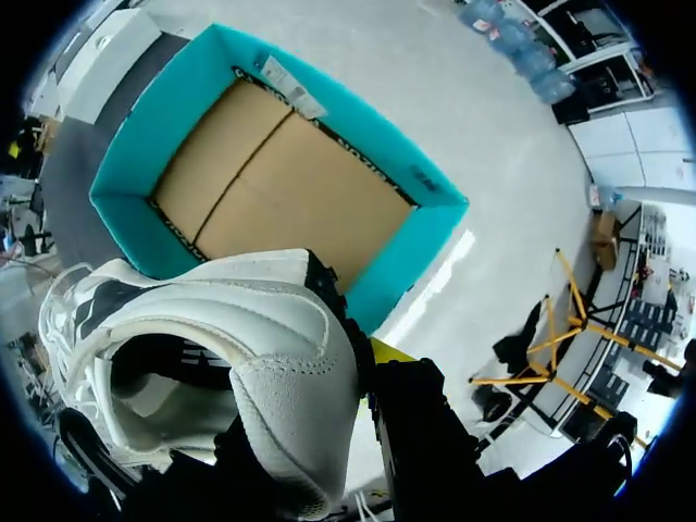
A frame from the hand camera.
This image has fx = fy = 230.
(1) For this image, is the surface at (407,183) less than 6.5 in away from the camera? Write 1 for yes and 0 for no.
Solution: 0
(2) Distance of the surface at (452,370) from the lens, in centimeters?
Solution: 134.5
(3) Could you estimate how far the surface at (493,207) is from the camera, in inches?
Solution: 46.9
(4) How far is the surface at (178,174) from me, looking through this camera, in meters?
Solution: 0.295
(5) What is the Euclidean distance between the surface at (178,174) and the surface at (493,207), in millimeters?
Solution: 1482
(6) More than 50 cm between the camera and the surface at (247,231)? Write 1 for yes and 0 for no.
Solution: 0
